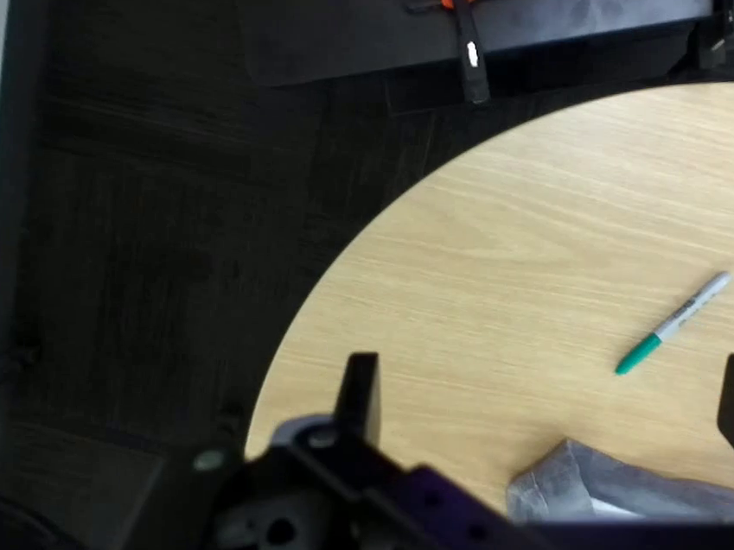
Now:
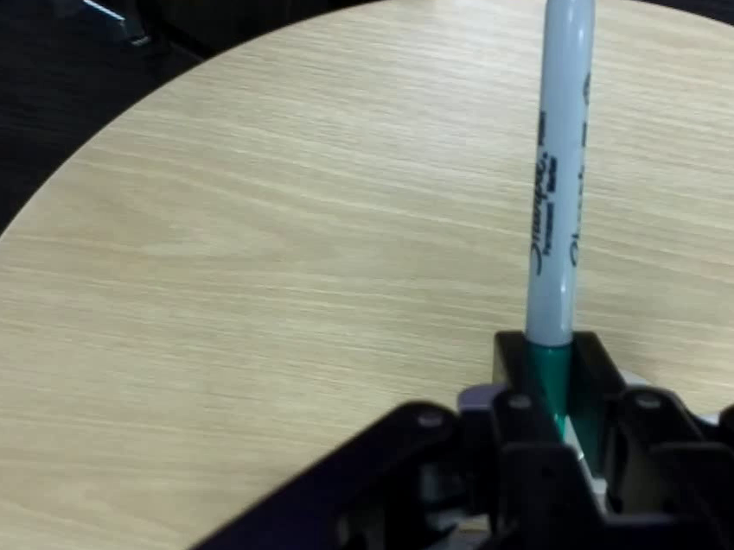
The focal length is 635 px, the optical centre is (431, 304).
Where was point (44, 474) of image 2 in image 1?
hidden
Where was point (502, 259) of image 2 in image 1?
out of view
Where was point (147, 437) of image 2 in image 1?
[443, 391]
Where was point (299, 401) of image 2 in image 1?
[565, 372]
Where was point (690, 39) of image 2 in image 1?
out of view
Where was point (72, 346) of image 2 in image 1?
[399, 319]
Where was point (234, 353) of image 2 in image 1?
[521, 333]
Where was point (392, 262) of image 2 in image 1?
[652, 274]
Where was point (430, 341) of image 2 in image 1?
[672, 334]
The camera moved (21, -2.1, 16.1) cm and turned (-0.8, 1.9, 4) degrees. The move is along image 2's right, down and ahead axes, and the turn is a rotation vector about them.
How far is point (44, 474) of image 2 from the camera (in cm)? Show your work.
Same point in image 1: hidden, so can't triangulate
Depth ≈ 48.7 cm
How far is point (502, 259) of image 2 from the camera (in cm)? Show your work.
Same point in image 1: out of view, so can't triangulate
Depth ≈ 43.0 cm
